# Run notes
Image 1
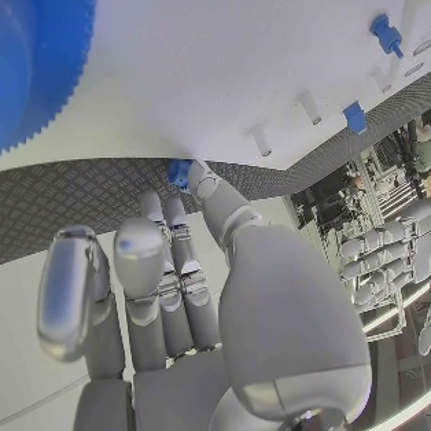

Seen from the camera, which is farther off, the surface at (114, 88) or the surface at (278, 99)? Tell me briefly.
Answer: Looks like the surface at (278, 99).
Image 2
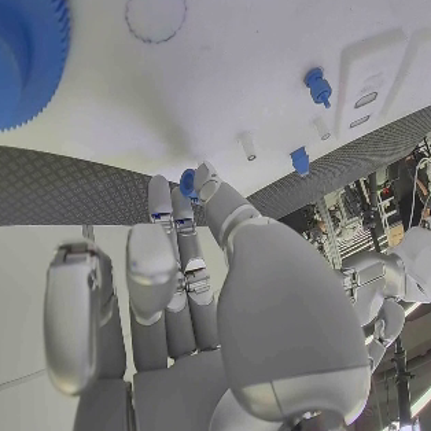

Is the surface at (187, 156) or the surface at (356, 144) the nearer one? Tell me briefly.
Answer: Closer: the surface at (187, 156)
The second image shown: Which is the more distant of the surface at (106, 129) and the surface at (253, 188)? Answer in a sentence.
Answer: It would be the surface at (253, 188).
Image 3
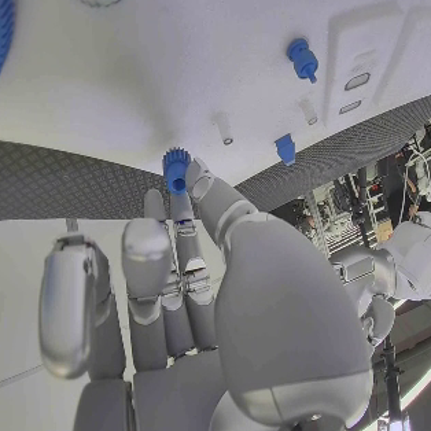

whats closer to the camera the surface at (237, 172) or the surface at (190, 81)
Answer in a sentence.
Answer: The surface at (190, 81) sits closer.
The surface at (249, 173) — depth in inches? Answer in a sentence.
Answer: It's about 10.7 inches away.
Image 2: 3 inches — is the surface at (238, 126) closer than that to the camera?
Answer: no
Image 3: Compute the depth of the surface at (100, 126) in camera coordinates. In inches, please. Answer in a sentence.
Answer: I'd say 4.1 inches.
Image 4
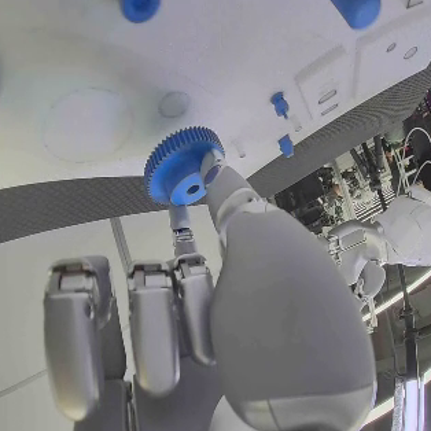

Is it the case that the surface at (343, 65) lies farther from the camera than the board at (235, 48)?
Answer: yes
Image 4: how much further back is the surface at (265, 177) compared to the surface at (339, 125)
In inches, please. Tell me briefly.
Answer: 5.6 inches, approximately.
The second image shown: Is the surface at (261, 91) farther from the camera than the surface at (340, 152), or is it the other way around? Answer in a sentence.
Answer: I think the surface at (340, 152).
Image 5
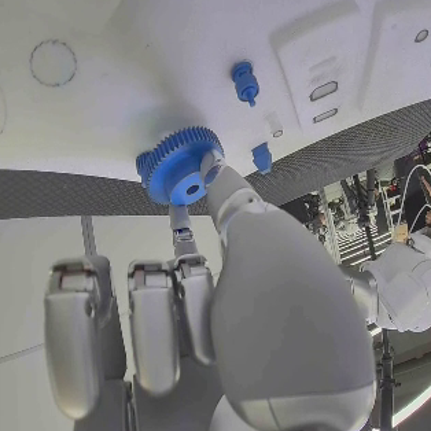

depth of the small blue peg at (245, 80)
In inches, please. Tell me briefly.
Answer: Estimated at 4.0 inches.
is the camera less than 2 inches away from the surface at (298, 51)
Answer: no
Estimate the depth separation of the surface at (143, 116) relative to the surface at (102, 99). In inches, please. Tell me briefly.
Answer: by 1.0 inches
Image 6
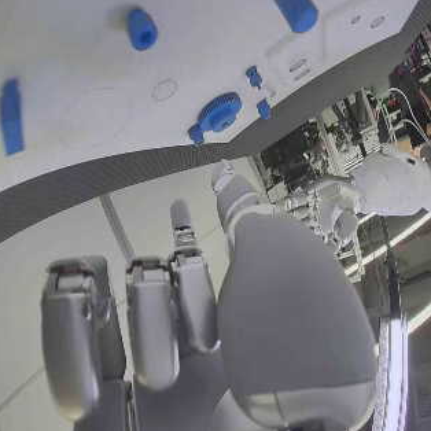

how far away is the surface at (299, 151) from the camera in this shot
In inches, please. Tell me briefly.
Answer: About 64.9 inches.
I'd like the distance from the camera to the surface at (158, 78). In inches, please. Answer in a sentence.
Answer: The surface at (158, 78) sits about 5.5 inches away.
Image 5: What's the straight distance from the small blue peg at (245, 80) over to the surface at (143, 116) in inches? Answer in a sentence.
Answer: The distance is about 2.8 inches.
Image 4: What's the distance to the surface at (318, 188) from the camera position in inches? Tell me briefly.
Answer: Roughly 62.3 inches from the viewpoint.
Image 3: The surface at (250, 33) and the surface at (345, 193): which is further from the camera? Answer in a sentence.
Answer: It would be the surface at (345, 193).
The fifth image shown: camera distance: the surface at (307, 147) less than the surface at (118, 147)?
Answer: no
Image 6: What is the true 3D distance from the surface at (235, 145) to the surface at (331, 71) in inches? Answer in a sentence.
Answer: I get 11.3 inches.
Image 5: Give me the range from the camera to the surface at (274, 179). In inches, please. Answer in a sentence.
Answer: Its depth is about 13.6 inches.
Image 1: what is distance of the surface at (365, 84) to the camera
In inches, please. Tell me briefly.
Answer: 4.9 inches.
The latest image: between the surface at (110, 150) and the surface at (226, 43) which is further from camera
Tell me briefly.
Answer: The surface at (110, 150), by depth.
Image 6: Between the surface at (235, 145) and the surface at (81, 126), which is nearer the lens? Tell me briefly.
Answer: Looks like the surface at (81, 126).
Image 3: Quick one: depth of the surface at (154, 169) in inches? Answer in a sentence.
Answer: It's roughly 6.9 inches from the lens.
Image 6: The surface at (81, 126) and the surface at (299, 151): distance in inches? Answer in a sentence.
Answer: They're about 72.2 inches apart.
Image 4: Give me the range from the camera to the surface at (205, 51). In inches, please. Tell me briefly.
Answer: Somewhere near 4.0 inches.
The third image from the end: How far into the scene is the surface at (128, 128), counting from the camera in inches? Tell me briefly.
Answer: 5.2 inches, roughly.
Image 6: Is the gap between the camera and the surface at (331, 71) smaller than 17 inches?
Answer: yes
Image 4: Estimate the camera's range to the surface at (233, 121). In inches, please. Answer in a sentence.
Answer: It's about 7.4 inches away.
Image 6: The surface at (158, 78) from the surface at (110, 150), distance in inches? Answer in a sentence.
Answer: The distance is about 3.7 inches.
